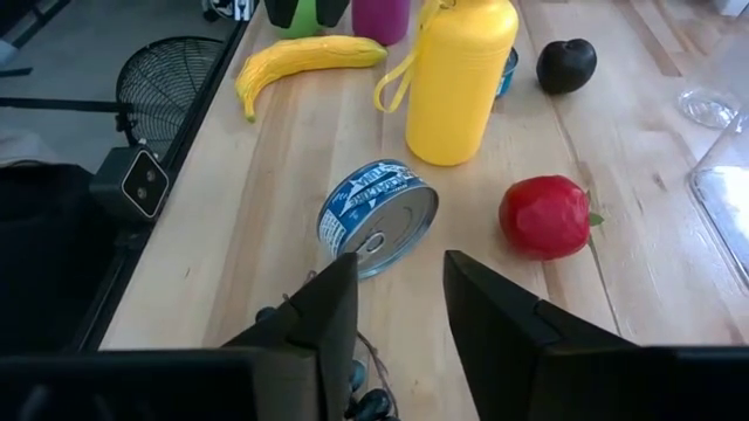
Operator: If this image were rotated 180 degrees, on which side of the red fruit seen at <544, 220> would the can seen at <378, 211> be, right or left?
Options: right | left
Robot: right
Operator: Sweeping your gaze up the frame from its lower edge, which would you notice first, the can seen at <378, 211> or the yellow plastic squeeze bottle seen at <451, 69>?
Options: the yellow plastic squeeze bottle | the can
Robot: the can
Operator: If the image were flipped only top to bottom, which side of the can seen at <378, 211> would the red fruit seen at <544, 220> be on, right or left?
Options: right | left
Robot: right
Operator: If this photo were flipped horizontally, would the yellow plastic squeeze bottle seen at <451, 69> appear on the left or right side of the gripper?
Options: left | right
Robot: left
